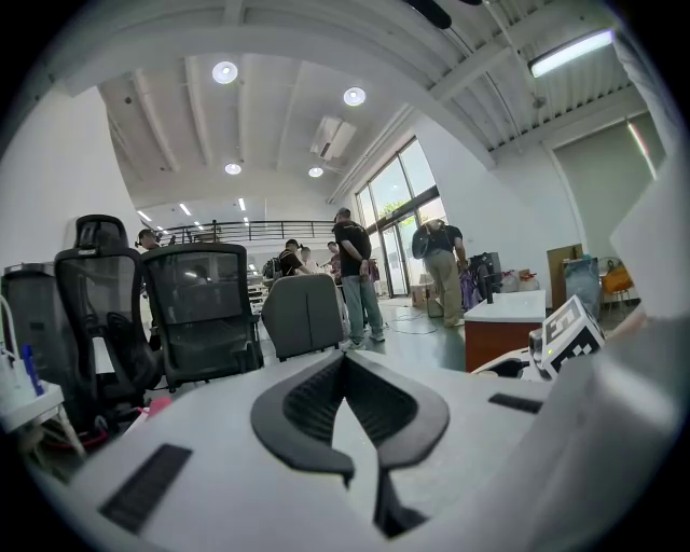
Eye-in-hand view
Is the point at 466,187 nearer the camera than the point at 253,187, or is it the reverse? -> the point at 466,187
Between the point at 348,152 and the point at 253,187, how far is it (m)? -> 3.63 meters
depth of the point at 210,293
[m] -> 0.60 meters
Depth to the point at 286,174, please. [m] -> 5.50 meters
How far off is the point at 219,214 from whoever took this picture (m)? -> 4.53 meters
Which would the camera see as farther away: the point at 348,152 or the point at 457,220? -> the point at 348,152
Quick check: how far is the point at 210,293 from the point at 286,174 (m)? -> 6.50 meters
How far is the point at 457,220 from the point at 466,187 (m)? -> 0.72 meters
